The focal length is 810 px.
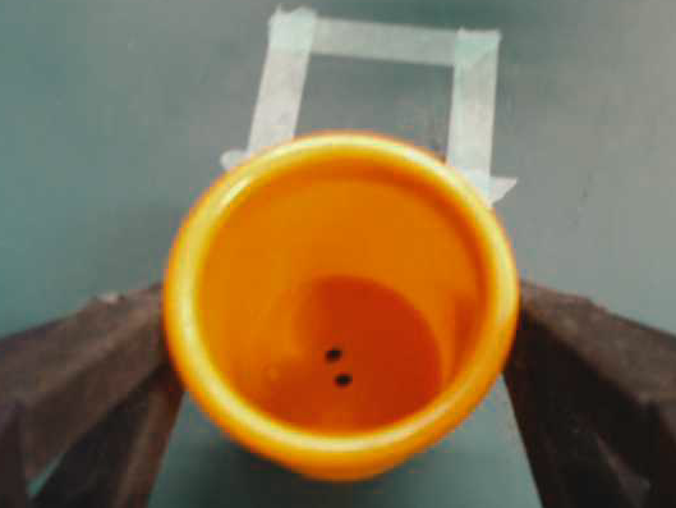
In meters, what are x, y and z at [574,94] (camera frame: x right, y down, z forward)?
(0.061, -0.041, 0.209)

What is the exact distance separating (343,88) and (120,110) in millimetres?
57

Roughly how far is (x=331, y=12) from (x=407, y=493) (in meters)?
0.130

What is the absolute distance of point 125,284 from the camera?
0.182 meters

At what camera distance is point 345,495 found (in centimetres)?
16.1

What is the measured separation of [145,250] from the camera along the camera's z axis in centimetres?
18.6

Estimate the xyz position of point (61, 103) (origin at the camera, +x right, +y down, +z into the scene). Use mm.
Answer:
(-70, -38, 207)

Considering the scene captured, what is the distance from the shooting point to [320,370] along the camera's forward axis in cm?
16.6

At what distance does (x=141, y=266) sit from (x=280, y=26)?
3.09 inches

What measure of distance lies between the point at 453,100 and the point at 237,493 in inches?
4.33

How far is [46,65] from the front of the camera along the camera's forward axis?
0.213 metres

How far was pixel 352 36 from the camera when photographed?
0.714ft

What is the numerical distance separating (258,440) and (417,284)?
0.051 meters

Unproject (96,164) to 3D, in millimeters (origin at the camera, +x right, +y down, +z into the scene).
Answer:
(-59, -22, 198)

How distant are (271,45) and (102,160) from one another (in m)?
0.054

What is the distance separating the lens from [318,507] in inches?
6.29

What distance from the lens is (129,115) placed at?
0.672 ft

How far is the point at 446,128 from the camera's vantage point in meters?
0.203
